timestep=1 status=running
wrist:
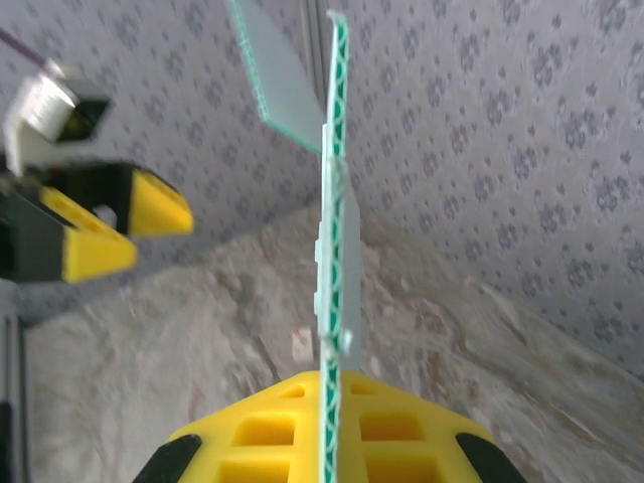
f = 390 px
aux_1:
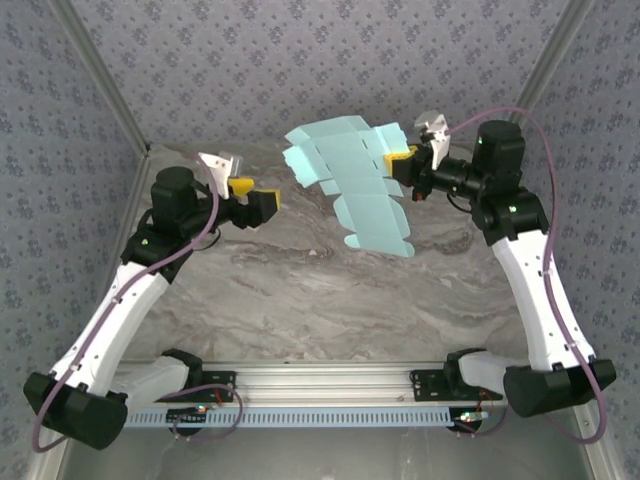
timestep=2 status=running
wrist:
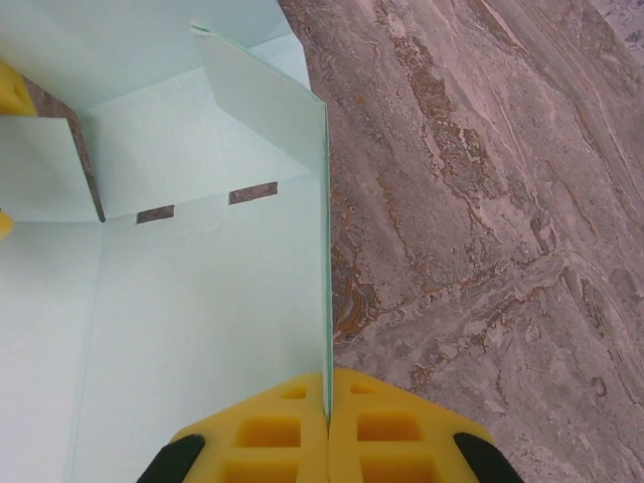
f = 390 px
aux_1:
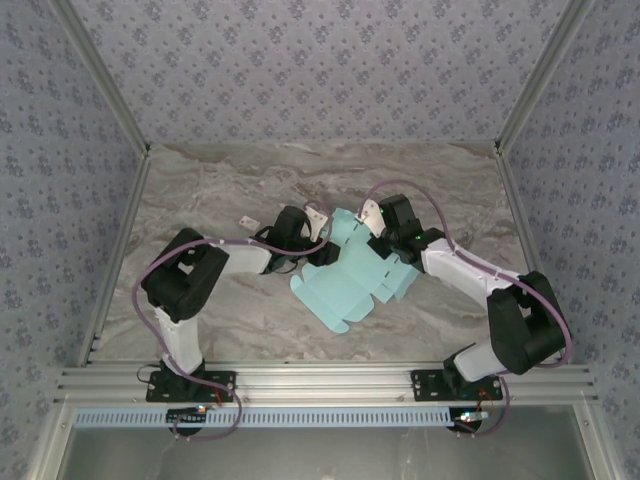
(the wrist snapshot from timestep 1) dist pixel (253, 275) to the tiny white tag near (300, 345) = 209 mm
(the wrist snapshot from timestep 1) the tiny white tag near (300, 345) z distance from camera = 613 mm
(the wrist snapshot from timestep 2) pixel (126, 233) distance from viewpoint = 164 mm
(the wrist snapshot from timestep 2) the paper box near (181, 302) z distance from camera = 143 mm
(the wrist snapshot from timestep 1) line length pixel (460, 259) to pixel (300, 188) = 439 mm
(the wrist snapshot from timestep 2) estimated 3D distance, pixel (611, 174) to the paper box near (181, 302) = 323 mm
